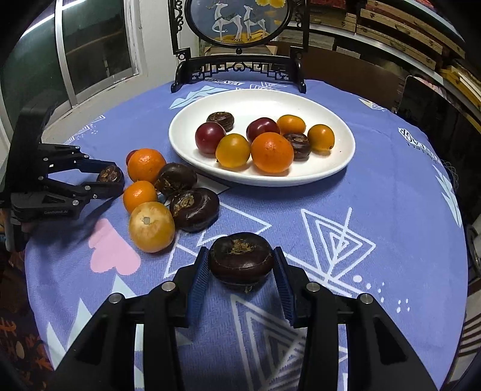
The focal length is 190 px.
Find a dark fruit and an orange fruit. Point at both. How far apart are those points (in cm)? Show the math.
Dark fruit: at (194, 209), depth ≈ 15.3 cm
Orange fruit: at (271, 152), depth ≈ 17.3 cm
Difference in the image plane ≈ 8.8 cm
Depth difference = 17.3 - 15.3 = 2.0 cm
Distance = √(difference in the image plane² + depth difference²) = √(8.8² + 2.0²) = 9.0 cm
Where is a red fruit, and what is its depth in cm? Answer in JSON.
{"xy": [263, 125], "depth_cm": 20.0}
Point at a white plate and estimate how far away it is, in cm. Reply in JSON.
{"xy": [248, 105], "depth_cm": 30.6}
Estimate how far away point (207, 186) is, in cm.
19.7
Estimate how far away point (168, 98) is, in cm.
40.7
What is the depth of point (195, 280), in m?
0.08
